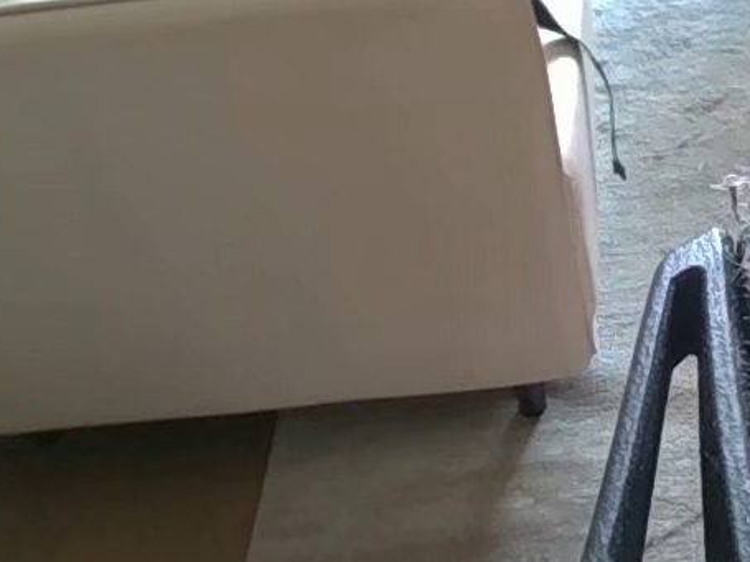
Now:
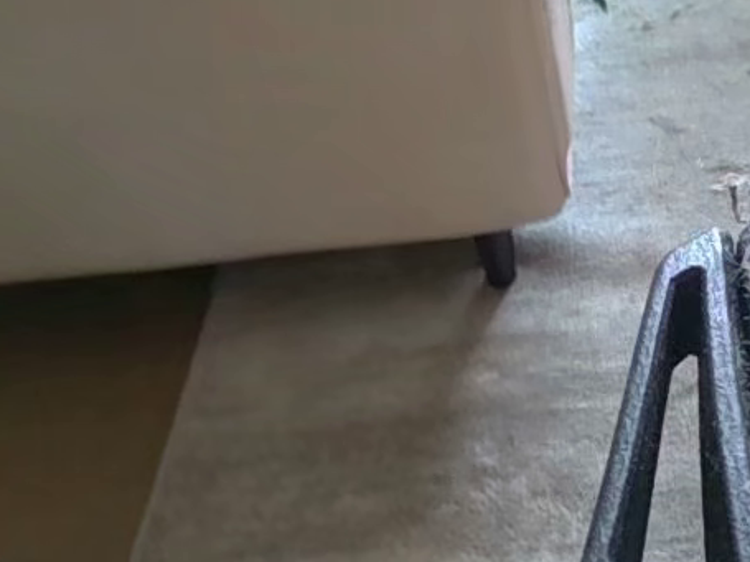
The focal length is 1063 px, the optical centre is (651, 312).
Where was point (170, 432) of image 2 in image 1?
[249, 550]
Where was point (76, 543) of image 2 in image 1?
out of view
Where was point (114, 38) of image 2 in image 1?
[220, 249]
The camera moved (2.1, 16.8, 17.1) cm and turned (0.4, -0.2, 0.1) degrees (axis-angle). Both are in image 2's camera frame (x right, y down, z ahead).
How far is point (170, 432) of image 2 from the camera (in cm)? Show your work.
Match in image 1: (249, 550)
Lens distortion: small
Corrected for the turn = (249, 550) rotated by (-0.4, 0.2, -0.1) degrees = (253, 558)
Parallax in y = 558 - 432 = 126 px
Pixels from centre = 558 - 312 = 246 px
Depth = (focal length * move down - pixels from centre * move ahead) / parallax = (1063 * 16.8 - 246 * 17.1) / 126 = (17858.4 - 4206.6) / 126 = 13651.8 / 126 = 108.3 cm
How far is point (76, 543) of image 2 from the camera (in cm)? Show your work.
Match in image 1: out of view, so can't triangulate
Depth by eye ~ 101.2 cm
